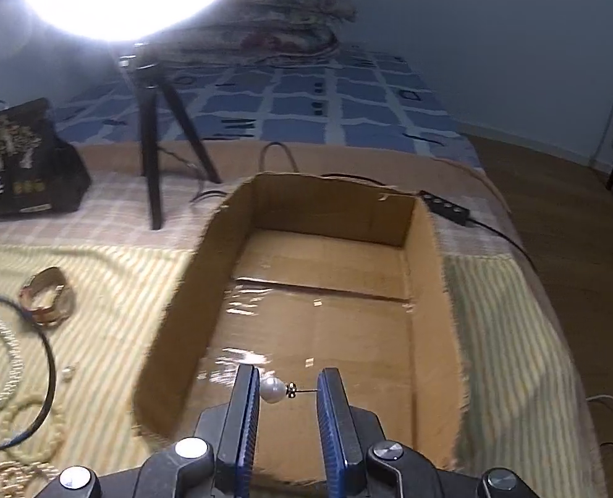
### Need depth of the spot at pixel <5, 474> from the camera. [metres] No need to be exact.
Looks like 0.17 metres.

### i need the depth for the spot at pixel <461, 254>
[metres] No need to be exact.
Approximately 0.38 metres.

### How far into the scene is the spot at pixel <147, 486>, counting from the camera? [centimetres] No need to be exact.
I'd estimate 6 centimetres.

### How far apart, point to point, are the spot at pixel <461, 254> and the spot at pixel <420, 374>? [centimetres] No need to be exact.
Estimated: 17 centimetres.

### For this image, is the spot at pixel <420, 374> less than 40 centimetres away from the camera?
yes

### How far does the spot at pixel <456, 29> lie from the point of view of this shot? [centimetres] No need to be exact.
That's 133 centimetres.

